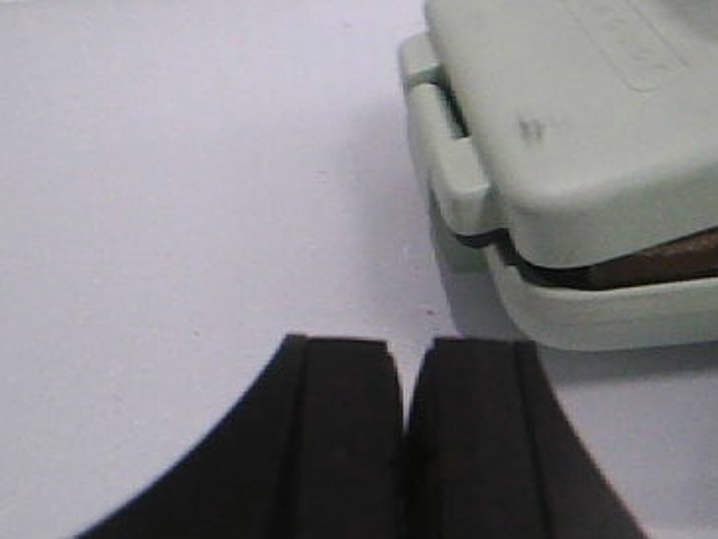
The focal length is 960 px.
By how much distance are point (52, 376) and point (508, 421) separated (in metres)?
0.394

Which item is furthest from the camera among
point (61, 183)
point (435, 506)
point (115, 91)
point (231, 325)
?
point (115, 91)

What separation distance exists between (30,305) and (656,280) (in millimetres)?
309

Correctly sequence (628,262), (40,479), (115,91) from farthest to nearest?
(115,91)
(40,479)
(628,262)

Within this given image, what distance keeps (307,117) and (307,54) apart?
103 mm

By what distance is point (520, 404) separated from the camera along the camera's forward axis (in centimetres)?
10.3

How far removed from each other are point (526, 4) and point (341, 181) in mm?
155

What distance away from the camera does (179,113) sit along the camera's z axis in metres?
0.666

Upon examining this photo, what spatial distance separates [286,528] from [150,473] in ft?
1.110

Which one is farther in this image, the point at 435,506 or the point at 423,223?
the point at 423,223

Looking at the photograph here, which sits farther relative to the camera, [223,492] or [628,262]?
[628,262]

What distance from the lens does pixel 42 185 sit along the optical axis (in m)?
0.601

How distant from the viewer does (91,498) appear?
39.8 centimetres

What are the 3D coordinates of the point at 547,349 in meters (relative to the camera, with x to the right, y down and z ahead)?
(0.087, 0.037, 0.446)

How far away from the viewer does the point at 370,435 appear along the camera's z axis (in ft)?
0.319

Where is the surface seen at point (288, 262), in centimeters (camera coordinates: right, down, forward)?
(-3.8, -0.4, 51.6)

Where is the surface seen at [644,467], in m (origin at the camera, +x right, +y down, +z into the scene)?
(0.113, 0.078, 0.387)

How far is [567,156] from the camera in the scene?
37.8 centimetres

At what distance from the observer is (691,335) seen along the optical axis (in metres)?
0.404

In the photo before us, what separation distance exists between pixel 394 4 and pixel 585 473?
2.461 feet

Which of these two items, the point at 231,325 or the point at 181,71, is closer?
the point at 231,325

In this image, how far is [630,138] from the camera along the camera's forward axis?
37.4 centimetres

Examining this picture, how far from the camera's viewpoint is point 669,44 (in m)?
0.415
